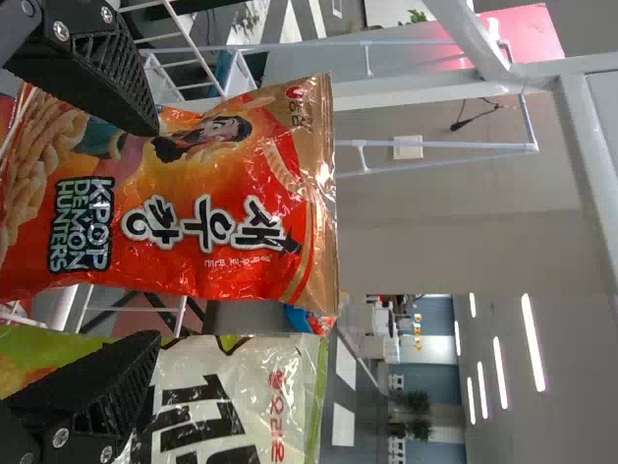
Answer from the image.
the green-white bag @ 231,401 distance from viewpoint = 19.2 cm.
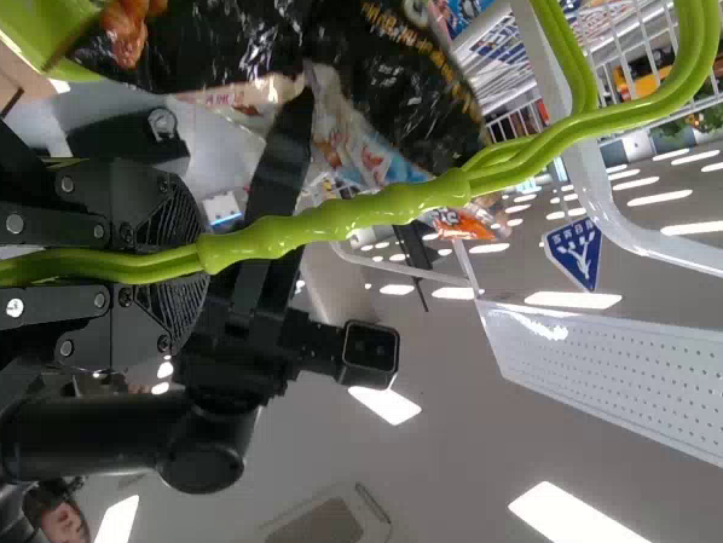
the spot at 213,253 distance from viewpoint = 14.0 cm.
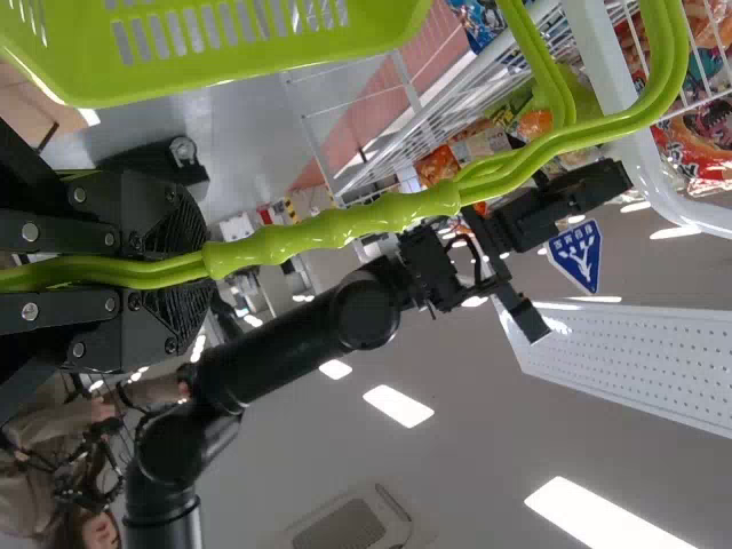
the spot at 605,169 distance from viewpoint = 42.3 cm.
